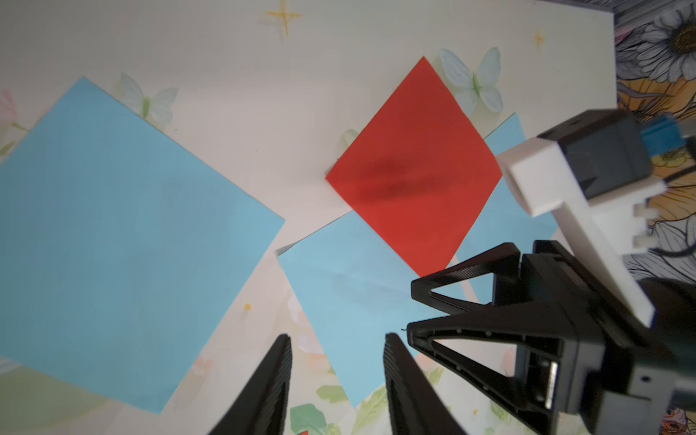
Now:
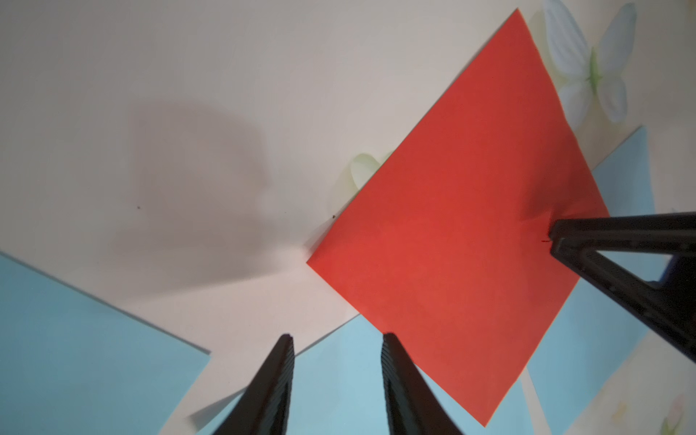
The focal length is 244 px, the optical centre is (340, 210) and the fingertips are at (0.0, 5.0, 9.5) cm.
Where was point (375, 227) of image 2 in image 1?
[358, 165]
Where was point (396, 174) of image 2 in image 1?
[368, 139]
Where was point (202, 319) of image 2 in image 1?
[280, 203]
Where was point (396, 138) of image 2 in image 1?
[364, 121]
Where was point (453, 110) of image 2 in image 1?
[394, 107]
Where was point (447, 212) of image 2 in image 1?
[397, 160]
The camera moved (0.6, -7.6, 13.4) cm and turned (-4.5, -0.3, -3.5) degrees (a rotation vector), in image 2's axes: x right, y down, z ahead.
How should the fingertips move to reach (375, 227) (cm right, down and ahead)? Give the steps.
In image 1: (358, 165)
Lens distortion: small, but non-square pixels can throw off triangulation
Depth by eye ≈ 13.6 cm
Right of the camera ≈ 1.9 cm
Down from the camera ≈ 0.8 cm
Offset = (right, down, depth) - fingertips = (1.9, 0.8, 13.6) - (0.0, 5.0, 9.5) = (1.9, -4.2, 4.1) cm
Is that point where the fingertips would close? no
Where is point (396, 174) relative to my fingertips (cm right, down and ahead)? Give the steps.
In image 1: (368, 139)
Lens distortion: small, but non-square pixels can throw off triangulation
Depth by eye ≈ 13.7 cm
Right of the camera = (x - centre x) × depth / focal length = (396 - 340) × 13.7 / 244 = 3.1 cm
Down from the camera = (y - centre y) × depth / focal length = (174 - 210) × 13.7 / 244 = -2.0 cm
Offset = (right, down, depth) - fingertips = (3.1, -2.0, 13.7) - (0.0, 5.0, 9.5) = (3.1, -7.0, 4.2) cm
Is that point where the fingertips would close? no
